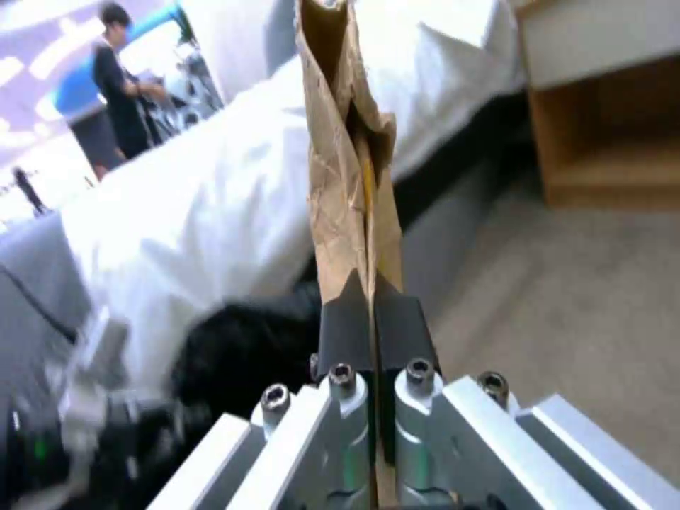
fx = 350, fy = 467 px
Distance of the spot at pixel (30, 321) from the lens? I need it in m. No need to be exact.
0.47 m.

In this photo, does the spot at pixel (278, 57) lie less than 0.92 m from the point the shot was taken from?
Nope.

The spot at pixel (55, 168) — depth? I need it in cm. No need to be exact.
Maybe 385 cm.

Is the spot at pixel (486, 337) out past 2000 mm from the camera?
Nope.

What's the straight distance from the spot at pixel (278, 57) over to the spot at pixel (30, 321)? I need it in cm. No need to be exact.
Straight line: 137 cm.

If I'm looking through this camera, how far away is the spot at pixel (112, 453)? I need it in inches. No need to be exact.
Somewhere near 10 in.

